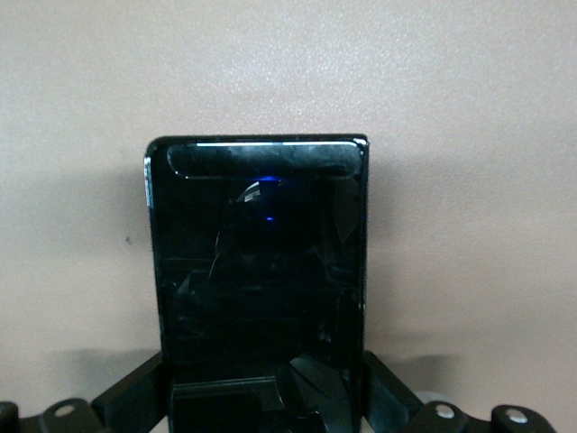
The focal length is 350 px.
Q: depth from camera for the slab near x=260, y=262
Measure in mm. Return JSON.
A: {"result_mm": 111}
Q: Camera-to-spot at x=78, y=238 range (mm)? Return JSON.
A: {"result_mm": 123}
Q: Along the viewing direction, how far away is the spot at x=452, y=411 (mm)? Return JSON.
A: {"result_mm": 105}
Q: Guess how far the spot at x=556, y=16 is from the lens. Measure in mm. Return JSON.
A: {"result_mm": 108}
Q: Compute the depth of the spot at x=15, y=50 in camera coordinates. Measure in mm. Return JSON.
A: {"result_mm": 110}
